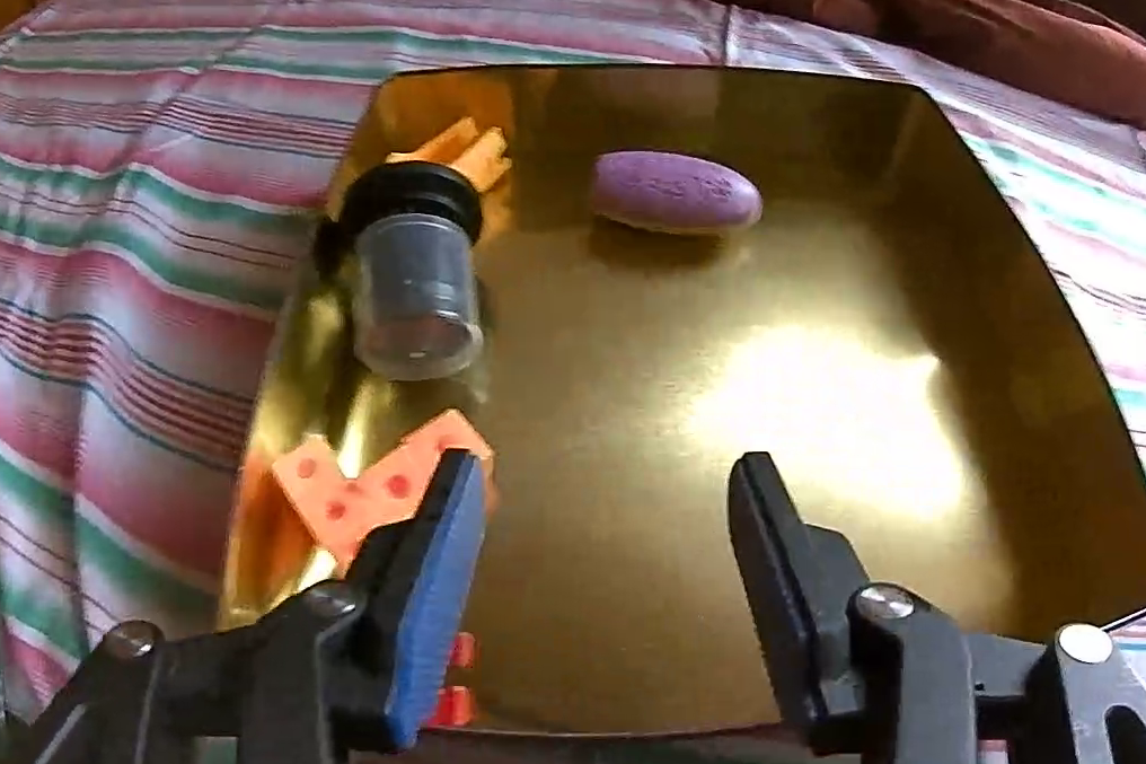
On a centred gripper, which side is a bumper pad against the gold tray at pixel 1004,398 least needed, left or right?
Left.
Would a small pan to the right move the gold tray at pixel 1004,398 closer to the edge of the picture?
No.
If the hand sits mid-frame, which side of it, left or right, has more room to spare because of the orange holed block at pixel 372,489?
Right.
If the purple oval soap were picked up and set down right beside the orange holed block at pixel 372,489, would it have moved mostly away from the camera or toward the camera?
Toward the camera.
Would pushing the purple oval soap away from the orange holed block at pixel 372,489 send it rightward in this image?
Yes.
